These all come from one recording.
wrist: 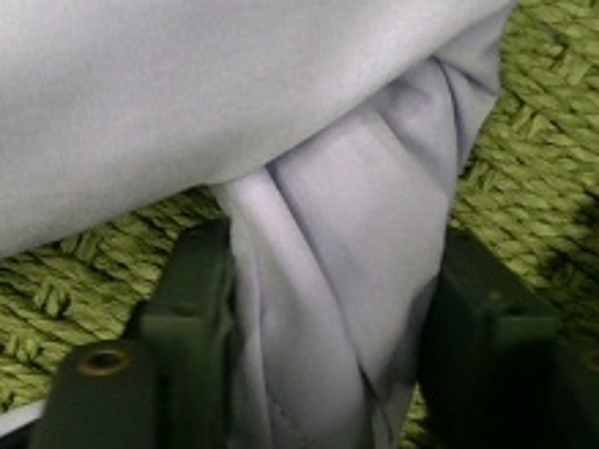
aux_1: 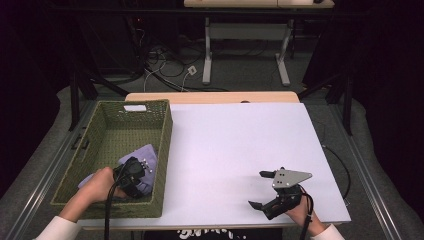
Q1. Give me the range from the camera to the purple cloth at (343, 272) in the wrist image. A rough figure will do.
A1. 8 cm

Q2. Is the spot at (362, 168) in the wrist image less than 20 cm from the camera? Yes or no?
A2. yes

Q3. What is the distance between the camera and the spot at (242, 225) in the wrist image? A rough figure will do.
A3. 8 cm

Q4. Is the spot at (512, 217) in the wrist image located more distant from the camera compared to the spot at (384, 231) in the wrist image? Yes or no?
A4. yes

